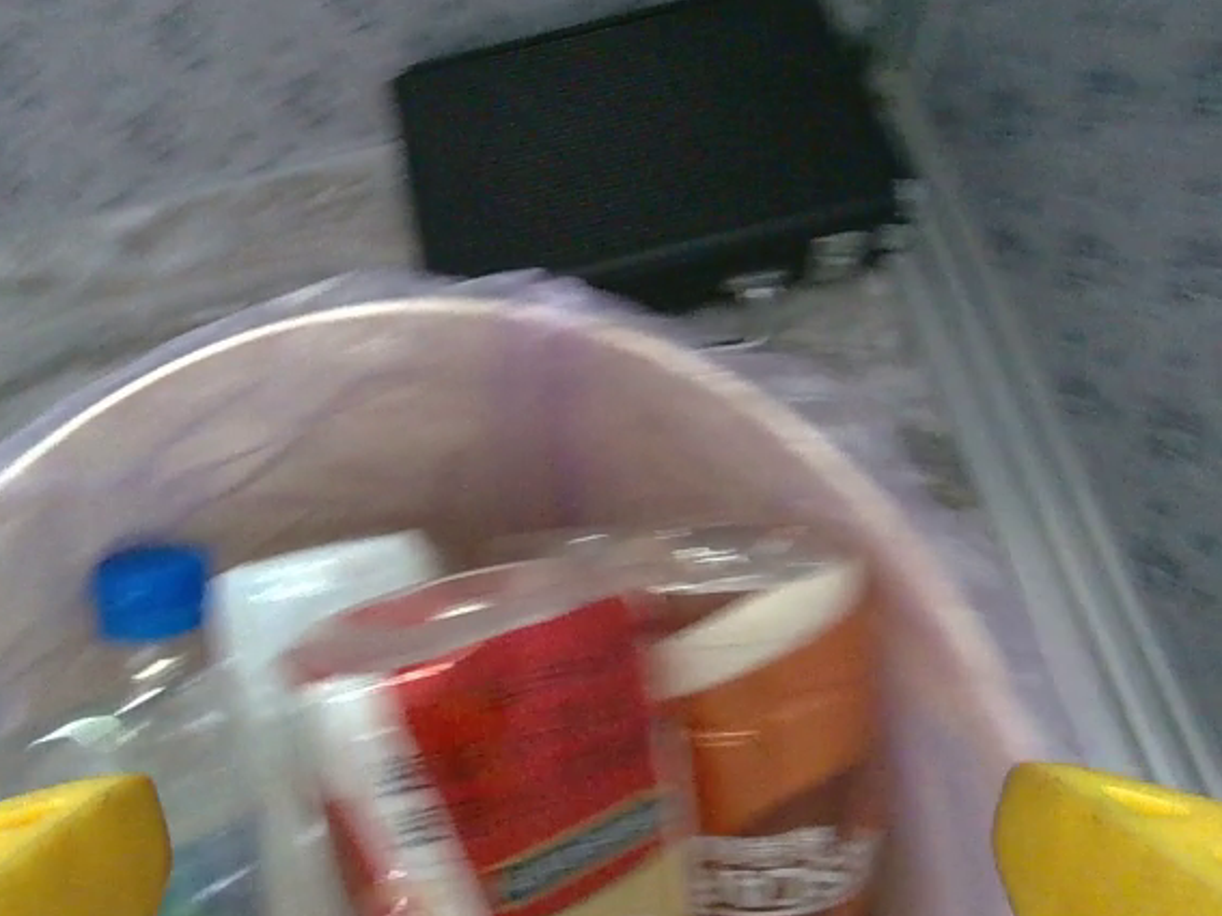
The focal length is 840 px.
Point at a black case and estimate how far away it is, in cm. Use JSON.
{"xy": [679, 156], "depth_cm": 50.6}
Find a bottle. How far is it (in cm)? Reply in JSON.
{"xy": [195, 733], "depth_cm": 21.1}
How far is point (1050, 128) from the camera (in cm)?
49.0
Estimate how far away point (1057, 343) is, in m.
0.522
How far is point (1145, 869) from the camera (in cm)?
7.1
